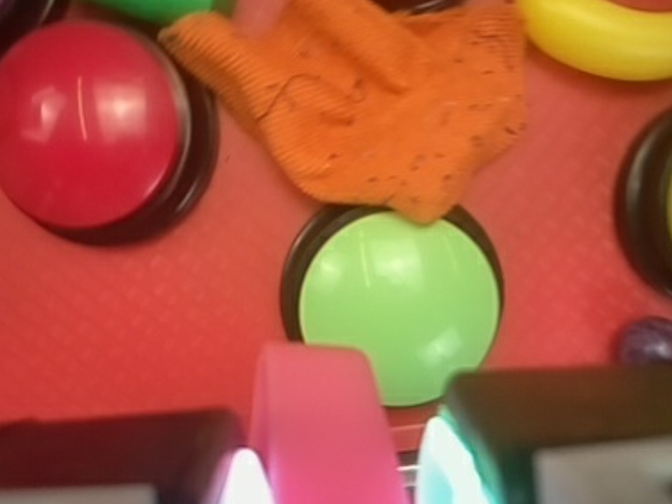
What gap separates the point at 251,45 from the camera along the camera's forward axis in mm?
194

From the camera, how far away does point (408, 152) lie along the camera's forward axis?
19.0 centimetres

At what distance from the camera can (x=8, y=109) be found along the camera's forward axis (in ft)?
0.630

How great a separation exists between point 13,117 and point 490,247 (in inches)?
6.64

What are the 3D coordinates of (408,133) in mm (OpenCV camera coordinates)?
(23, -38, 190)

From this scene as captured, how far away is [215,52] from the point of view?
0.190 metres

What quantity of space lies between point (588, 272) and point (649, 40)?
90mm

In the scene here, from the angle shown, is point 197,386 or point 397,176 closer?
point 397,176

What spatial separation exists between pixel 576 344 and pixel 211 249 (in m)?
0.151

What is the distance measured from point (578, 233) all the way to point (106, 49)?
0.611 ft

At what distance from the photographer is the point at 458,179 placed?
194mm

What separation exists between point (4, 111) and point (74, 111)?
0.024 metres

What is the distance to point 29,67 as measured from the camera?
0.625ft

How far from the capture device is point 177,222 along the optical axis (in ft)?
0.753

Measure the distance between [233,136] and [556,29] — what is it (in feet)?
0.416

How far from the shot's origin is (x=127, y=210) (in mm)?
204

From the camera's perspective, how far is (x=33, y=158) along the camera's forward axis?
0.195 meters

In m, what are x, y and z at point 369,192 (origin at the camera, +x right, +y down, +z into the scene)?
(0.011, -0.020, 0.194)

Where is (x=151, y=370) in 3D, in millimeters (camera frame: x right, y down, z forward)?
(-75, 48, 239)
